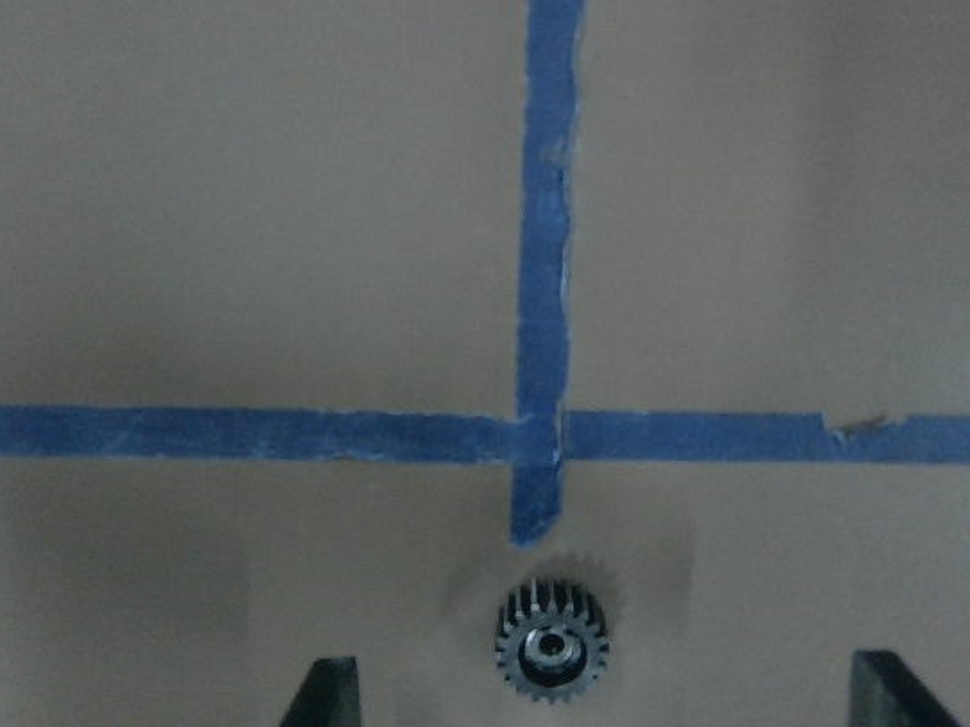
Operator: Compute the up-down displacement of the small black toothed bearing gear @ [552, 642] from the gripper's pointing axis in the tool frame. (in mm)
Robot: 5 mm up
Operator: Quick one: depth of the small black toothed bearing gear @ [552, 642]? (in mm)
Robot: 163 mm
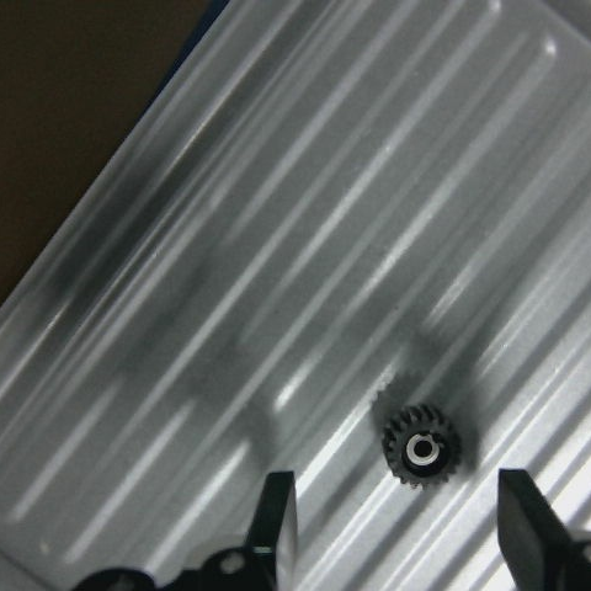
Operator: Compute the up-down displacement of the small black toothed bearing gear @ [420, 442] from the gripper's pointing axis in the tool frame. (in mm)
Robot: 17 mm up
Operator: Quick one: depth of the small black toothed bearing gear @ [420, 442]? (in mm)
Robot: 160 mm
